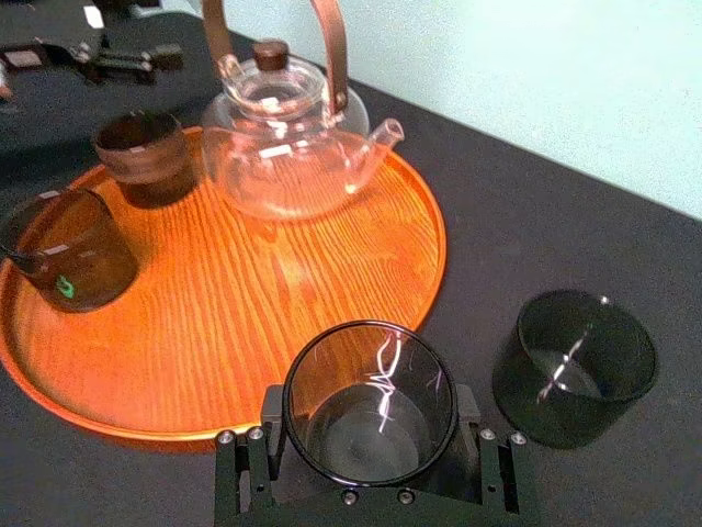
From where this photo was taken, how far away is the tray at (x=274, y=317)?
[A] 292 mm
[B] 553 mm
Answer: [A] 292 mm
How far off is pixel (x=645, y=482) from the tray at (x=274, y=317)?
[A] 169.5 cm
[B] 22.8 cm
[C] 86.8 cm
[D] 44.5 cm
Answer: [B] 22.8 cm
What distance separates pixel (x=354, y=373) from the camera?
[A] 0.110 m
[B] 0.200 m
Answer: [B] 0.200 m
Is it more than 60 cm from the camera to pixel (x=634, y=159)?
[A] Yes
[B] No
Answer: [B] No
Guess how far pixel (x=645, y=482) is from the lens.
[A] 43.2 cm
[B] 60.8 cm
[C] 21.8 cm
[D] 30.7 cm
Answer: [C] 21.8 cm
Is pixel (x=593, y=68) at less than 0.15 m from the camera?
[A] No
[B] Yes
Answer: [A] No
